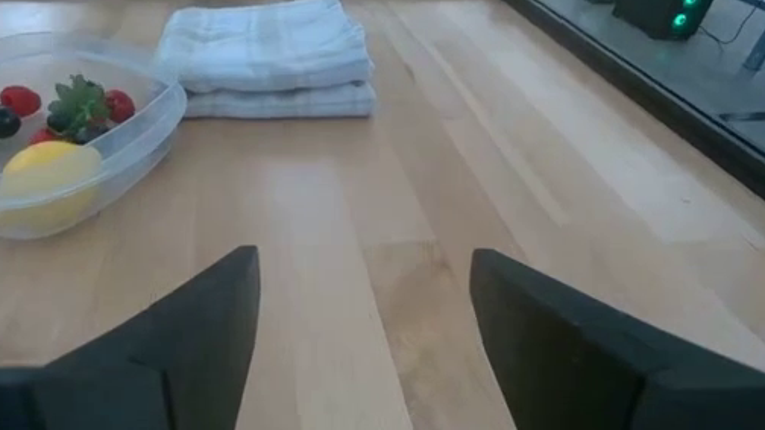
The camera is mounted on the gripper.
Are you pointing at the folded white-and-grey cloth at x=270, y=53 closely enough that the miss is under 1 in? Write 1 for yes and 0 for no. 0
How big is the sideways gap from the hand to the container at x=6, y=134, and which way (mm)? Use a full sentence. Measured sideways from the fingers, the position of the container at x=6, y=134 is 222 mm left.
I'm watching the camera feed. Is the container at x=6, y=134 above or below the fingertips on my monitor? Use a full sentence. The container at x=6, y=134 appears above the fingertips in the photo.
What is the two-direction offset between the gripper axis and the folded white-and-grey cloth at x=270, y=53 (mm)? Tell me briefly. Go 47 mm left and 27 mm up.
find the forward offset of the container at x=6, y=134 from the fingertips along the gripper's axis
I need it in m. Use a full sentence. Measured along the approach axis, the fingertips are short of the container at x=6, y=134 by 0.231 m.
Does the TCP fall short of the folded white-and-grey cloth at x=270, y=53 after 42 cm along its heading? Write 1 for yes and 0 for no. 0
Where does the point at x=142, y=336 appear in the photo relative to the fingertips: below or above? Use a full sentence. The point at x=142, y=336 appears below the fingertips in the photo.
